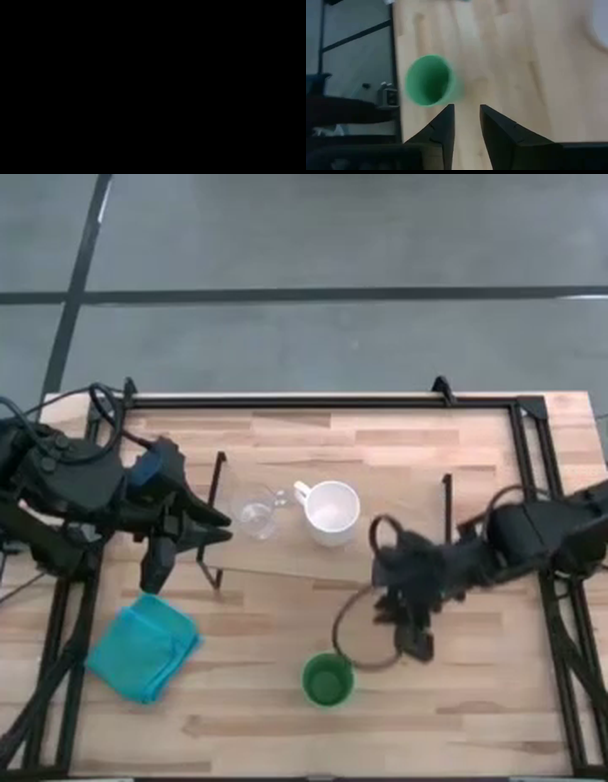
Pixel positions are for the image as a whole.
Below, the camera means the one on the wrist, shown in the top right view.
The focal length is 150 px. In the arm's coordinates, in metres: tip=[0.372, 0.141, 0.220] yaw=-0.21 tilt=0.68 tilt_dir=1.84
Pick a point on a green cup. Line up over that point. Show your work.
Green cup: pixel (429, 80)
Spot straight below the gripper: (499, 118)
Error right in the picture ≈ -0.127 m
Error up in the picture ≈ 0.074 m
Picture right, in the arm's axes = (cos(yaw), sin(yaw)) = (cos(-0.21), sin(-0.21)) = (0.978, -0.208)
Picture up, in the arm's axes = (-sin(yaw), cos(yaw)) = (0.208, 0.978)
Move = error right * picture right + error up * picture up = -0.127 * (0.978, -0.208) + 0.074 * (0.208, 0.978) = (-0.109, 0.099) m
New position = tip + move = (0.372, 0.141) + (-0.109, 0.099) = (0.263, 0.240) m
Distance to move = sqrt((-0.109)^2 + 0.099^2) = 0.147 m
Lined up to begin with (within 0.02 m)? 0.147 >= 0.02, so no
